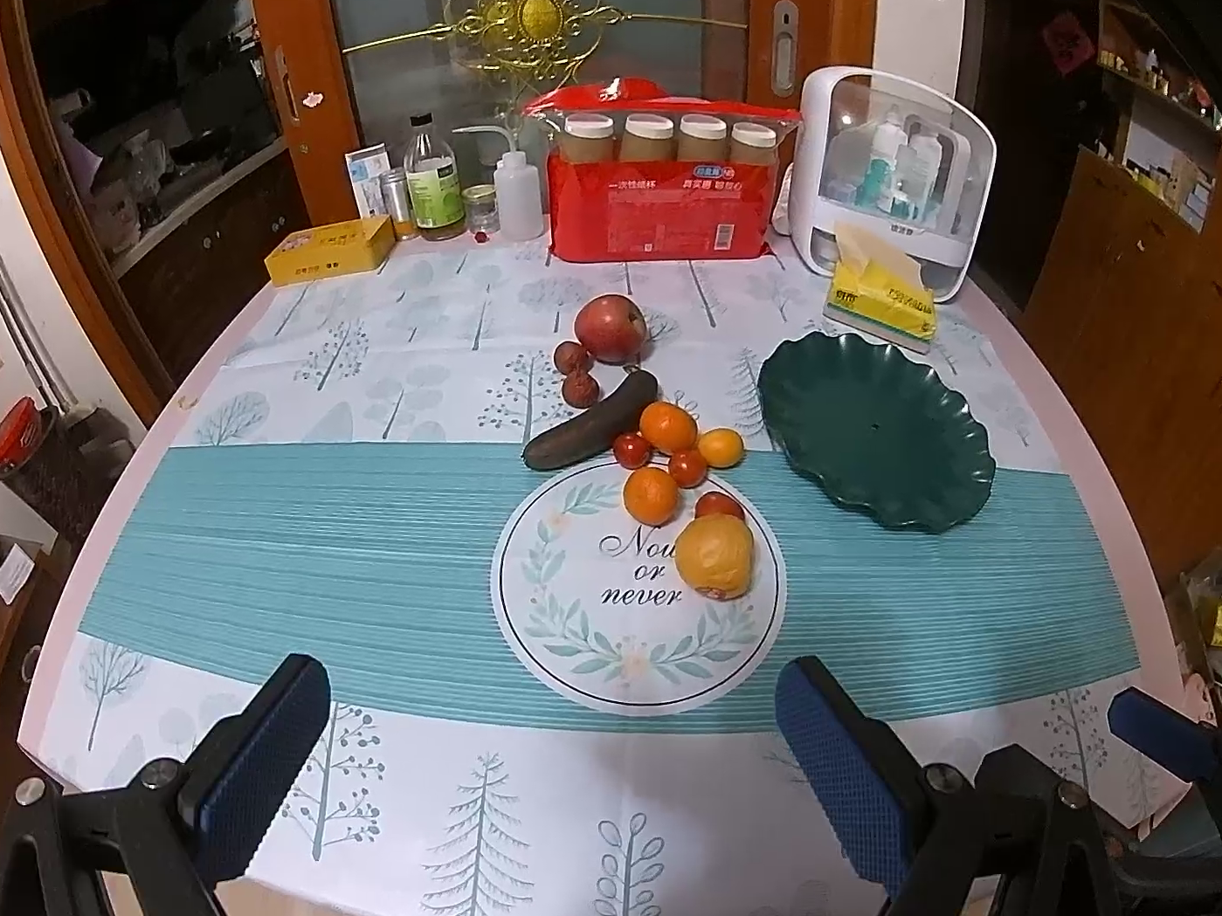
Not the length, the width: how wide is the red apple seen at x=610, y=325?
2.6 in
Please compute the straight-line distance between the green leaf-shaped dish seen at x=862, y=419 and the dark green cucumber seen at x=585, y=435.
10.2 in
